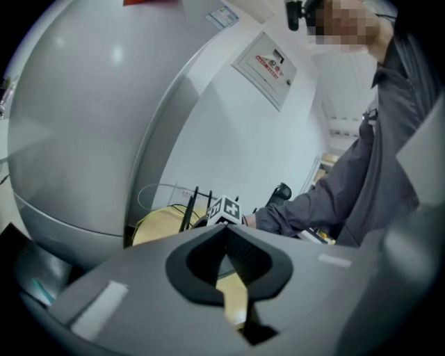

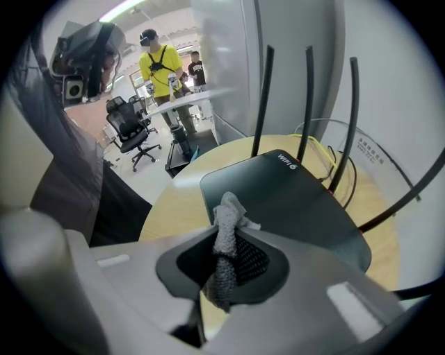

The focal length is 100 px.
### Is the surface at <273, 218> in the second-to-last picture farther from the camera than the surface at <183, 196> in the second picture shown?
yes

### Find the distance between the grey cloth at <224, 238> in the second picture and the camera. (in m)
roughly 0.09m

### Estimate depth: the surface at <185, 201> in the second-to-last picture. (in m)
roughly 0.61m

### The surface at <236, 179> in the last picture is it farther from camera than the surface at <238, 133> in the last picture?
no

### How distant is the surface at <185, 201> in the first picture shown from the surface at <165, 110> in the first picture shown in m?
roughly 0.55m

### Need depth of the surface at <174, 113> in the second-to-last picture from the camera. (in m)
roughly 0.51m

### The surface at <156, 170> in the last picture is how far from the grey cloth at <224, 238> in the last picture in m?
roughly 1.63m

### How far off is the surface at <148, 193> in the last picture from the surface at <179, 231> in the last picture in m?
roughly 1.31m

